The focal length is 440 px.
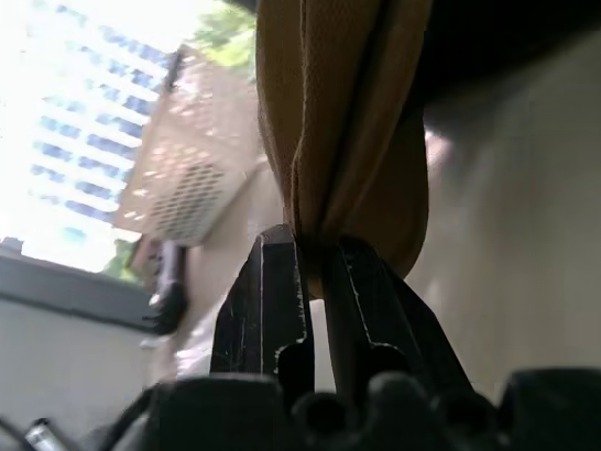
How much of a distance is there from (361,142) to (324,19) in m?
0.021

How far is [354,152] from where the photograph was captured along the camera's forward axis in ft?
0.255

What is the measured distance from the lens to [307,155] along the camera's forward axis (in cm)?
8.0

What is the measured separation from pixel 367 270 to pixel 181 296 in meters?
0.610

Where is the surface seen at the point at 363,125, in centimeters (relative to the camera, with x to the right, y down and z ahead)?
(1.1, -1.7, 7.6)

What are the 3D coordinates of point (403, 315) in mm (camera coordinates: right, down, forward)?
(16, 14, 70)

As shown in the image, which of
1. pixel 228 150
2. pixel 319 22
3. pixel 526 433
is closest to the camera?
pixel 526 433

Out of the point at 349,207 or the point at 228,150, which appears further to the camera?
the point at 228,150

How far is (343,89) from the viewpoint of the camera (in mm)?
75

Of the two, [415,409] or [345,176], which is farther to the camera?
[345,176]

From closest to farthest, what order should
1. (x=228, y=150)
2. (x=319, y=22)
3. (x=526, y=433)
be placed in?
1. (x=526, y=433)
2. (x=319, y=22)
3. (x=228, y=150)

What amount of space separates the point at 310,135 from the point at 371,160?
12 mm

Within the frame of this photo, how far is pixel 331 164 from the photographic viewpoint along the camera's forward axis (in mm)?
80

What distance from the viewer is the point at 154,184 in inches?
23.79

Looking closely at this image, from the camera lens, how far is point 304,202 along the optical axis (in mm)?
83

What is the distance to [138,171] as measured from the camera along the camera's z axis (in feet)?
1.934

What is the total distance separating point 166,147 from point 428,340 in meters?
0.565

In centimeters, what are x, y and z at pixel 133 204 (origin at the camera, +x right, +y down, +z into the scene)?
(-24.2, -3.1, 61.8)

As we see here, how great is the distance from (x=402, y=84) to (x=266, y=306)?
0.044 meters

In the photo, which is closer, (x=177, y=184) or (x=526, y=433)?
(x=526, y=433)

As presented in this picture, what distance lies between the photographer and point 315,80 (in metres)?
0.075

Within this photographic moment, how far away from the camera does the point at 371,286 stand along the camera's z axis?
0.073 m
